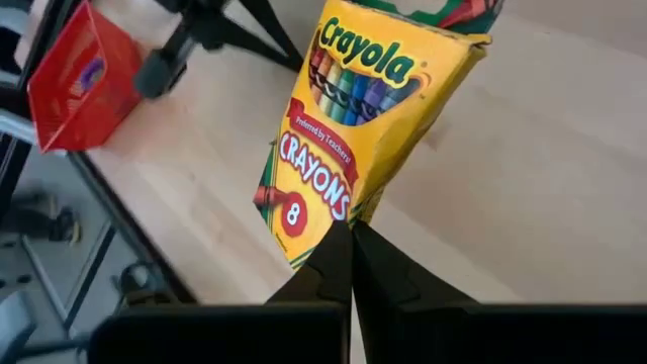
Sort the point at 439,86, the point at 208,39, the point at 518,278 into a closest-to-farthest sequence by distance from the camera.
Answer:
1. the point at 439,86
2. the point at 518,278
3. the point at 208,39

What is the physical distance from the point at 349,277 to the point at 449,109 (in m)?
0.185

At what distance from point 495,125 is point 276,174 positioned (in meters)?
0.153

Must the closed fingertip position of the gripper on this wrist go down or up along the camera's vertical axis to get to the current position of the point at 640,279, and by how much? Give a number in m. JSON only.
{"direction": "down", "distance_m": 0.033}

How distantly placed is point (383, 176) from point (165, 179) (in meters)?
0.317

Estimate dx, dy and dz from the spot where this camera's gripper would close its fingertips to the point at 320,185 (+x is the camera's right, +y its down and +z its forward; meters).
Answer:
(-0.011, -0.017, 0.003)

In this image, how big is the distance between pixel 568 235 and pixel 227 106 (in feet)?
0.936

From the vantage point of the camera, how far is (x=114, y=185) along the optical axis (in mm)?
399

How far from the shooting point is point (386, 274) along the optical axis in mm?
69

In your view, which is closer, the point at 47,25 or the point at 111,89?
the point at 111,89

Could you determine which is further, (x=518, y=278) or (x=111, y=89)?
(x=111, y=89)

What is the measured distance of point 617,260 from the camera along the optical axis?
174 millimetres

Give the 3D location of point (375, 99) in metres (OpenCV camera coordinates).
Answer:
(0.016, -0.024, 0.098)

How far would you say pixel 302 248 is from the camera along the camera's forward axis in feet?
0.381

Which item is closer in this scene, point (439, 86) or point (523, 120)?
point (439, 86)

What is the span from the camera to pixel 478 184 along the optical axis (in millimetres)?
209

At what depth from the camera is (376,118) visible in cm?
9.7

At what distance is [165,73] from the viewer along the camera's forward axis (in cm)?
23.3

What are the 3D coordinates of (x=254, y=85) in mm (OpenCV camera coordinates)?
(-63, -88, 304)

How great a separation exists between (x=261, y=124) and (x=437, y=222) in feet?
0.562

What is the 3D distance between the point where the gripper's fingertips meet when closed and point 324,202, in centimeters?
1.5

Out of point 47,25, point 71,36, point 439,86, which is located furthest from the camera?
point 47,25

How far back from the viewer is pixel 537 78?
19.9 centimetres

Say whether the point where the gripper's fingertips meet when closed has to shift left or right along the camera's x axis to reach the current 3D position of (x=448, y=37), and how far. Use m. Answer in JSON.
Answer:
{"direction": "right", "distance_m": 0.022}

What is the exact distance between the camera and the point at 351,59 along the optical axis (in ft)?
0.348

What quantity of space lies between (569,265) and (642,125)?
8.4 cm

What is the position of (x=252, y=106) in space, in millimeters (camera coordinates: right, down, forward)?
(-65, -68, 303)
